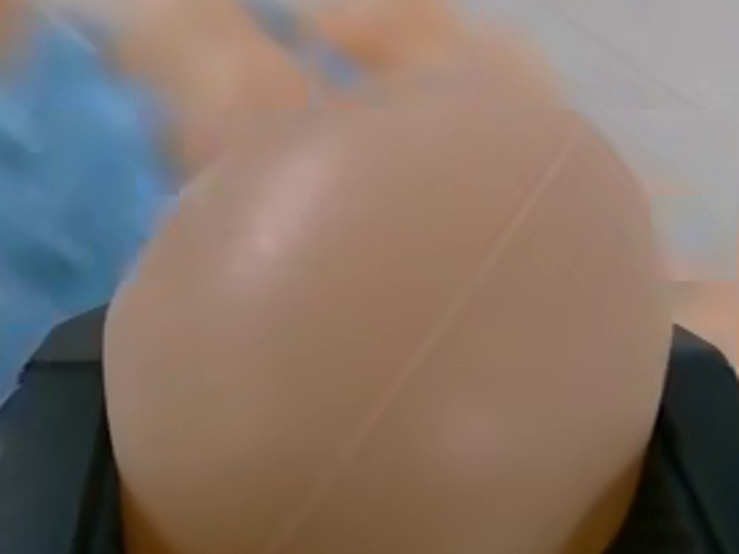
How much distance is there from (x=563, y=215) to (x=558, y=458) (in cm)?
1.5

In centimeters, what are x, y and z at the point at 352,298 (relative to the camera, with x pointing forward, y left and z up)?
(6.3, 0.1, -0.1)

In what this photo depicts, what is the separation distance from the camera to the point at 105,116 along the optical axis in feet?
0.81

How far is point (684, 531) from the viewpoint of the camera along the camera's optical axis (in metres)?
0.07

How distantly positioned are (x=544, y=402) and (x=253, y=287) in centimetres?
1.9

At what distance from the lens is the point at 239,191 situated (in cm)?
6.9

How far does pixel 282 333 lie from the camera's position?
6.3cm

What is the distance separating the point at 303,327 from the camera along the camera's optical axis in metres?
0.06

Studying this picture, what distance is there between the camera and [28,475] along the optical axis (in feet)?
0.21

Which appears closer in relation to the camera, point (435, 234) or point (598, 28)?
point (435, 234)

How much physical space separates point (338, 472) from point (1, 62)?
28.5 cm

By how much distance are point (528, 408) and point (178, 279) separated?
2.4cm

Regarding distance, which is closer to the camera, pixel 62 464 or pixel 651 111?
pixel 62 464

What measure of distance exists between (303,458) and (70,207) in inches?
7.03

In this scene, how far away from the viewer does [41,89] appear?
0.26 meters

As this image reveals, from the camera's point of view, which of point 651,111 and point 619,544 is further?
point 651,111

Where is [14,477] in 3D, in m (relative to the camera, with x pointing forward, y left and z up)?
(0.064, 0.022, -0.012)

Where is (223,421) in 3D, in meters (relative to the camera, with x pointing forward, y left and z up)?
(0.063, 0.009, -0.009)

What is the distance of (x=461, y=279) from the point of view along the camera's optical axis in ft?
0.21

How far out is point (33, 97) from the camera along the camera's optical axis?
260mm
